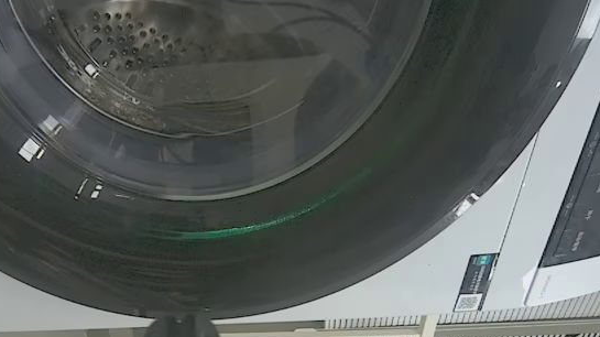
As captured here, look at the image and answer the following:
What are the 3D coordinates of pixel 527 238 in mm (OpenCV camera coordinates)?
(193, 63, 502)

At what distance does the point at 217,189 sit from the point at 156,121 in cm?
7.2

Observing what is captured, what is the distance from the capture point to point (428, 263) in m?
0.501

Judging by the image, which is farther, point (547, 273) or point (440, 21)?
point (547, 273)

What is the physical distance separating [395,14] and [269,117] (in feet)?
0.347

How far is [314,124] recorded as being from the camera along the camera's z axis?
1.367 feet

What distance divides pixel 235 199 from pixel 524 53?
0.212 meters

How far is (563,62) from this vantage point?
35.0 centimetres

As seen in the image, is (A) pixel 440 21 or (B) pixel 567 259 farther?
(B) pixel 567 259

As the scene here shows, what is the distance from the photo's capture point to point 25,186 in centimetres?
39.3

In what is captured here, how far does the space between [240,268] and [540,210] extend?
0.252 metres

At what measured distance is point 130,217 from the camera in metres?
0.426

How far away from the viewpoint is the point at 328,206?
0.422m

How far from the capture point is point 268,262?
42.7 centimetres

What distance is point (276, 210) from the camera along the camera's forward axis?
1.408 ft

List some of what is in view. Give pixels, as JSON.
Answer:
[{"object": "washing machine door", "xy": [180, 80]}]

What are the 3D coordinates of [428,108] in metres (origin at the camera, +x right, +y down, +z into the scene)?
(0.083, -0.037, 0.392)
